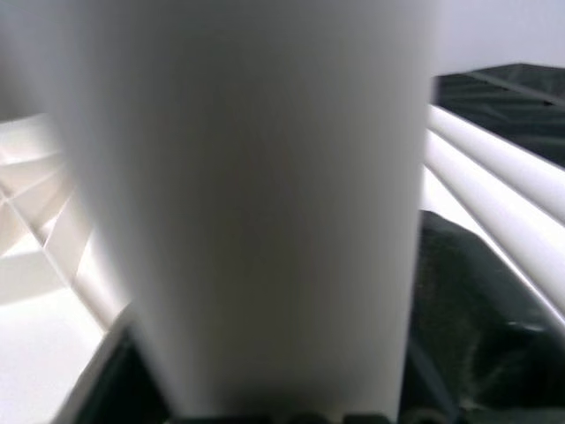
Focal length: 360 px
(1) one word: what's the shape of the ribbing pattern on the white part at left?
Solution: grid
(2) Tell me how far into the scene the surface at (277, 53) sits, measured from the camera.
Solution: 36 mm
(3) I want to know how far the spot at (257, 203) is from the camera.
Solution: 42 mm
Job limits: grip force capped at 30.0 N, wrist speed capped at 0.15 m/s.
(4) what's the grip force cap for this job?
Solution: 30.0 N
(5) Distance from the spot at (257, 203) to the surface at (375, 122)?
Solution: 17 mm
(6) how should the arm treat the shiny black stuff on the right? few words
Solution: go gently, avoid snagging it
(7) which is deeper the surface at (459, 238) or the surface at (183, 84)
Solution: the surface at (459, 238)
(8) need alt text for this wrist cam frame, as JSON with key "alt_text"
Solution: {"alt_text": "Blurry close-up of a pale grey tapered object in front of white ribbed parts and shiny black material"}
